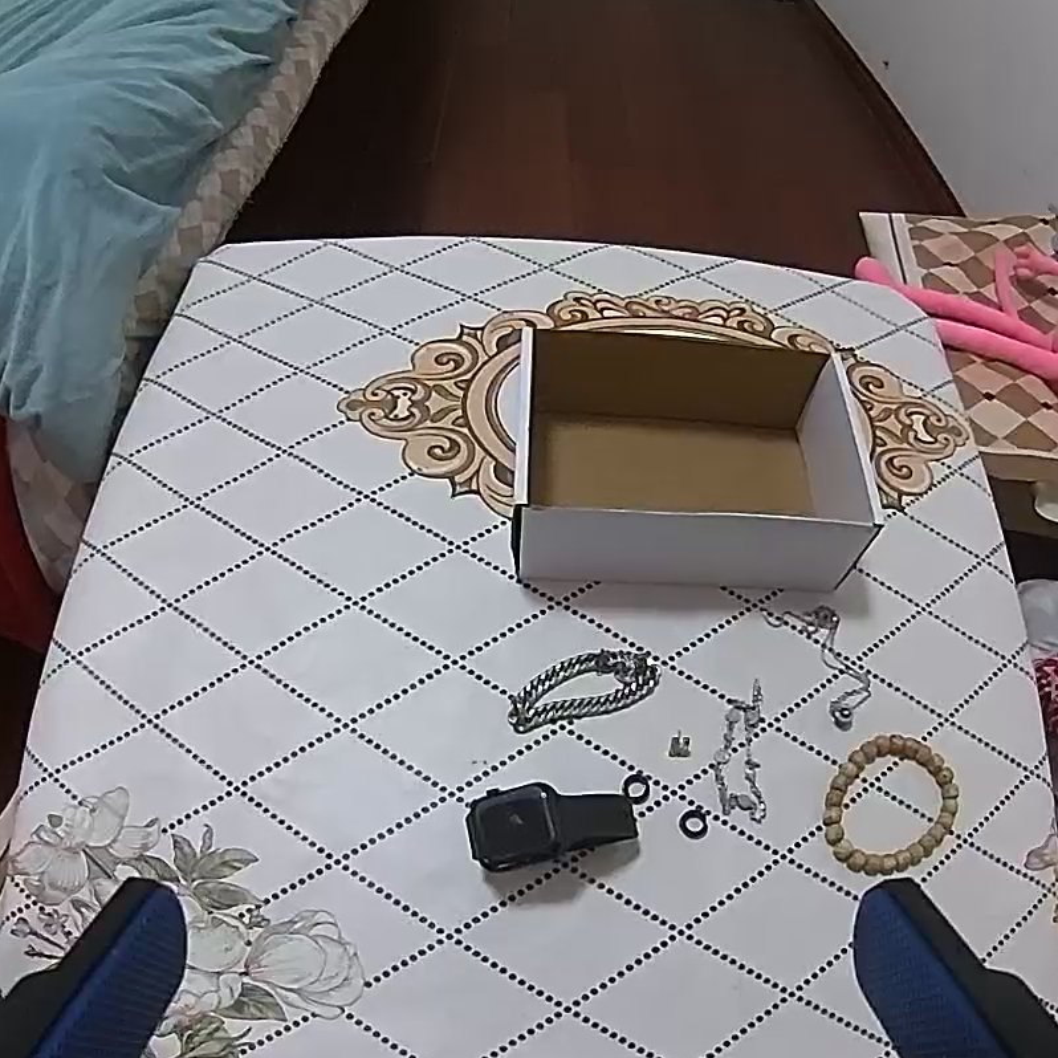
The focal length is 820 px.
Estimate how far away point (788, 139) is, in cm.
140.5
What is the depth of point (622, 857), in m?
0.372
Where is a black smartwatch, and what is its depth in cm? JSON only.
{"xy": [525, 825], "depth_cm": 33.1}
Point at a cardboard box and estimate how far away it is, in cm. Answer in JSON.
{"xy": [666, 454], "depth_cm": 46.6}
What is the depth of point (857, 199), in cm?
132.1
